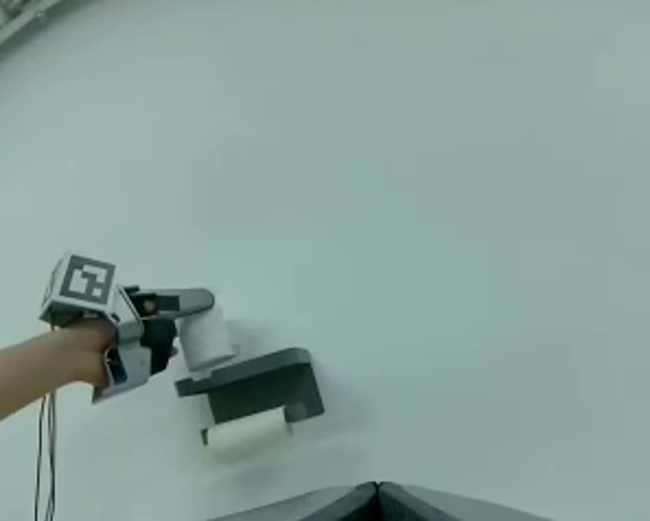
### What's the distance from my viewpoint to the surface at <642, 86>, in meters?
0.584 meters or so.

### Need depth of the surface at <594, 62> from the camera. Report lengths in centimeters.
Around 61.5 centimeters.

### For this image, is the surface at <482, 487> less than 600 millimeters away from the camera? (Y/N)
Y.

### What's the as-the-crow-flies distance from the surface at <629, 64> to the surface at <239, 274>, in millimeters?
Just about 1064 millimeters.

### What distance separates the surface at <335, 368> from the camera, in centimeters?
It's roughly 46.2 centimeters from the lens.

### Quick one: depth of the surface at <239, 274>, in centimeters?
Looks like 52.7 centimeters.

